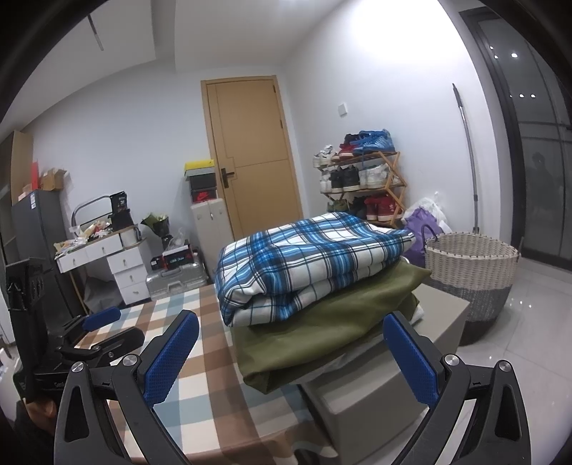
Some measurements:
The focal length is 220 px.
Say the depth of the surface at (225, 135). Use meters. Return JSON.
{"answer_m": 2.00}
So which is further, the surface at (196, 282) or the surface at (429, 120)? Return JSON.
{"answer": "surface at (196, 282)"}
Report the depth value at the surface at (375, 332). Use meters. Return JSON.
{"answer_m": 0.24}
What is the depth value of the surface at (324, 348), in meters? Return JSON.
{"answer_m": 0.22}
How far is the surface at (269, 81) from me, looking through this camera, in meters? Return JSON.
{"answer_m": 2.05}
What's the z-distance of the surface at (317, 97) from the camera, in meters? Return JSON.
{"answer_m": 1.73}
